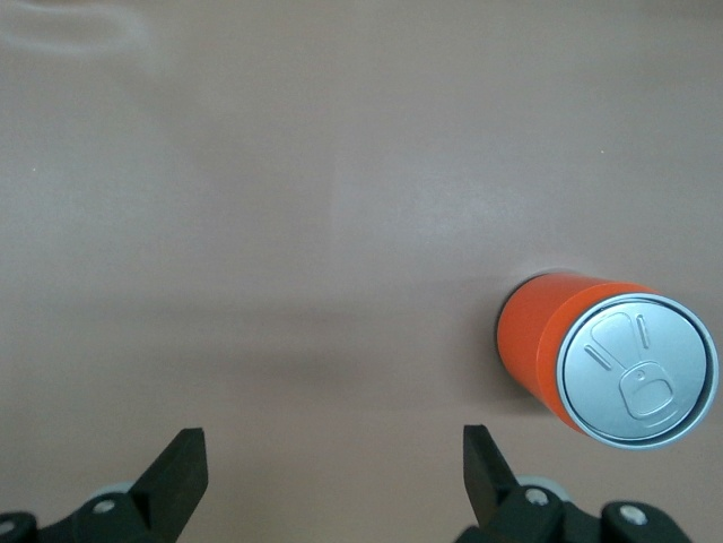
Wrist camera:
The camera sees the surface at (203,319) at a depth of 667mm.
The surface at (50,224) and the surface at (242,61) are 383mm apart.
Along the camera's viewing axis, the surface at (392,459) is 674mm out.
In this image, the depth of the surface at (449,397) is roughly 663mm.
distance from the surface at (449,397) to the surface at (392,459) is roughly 131mm
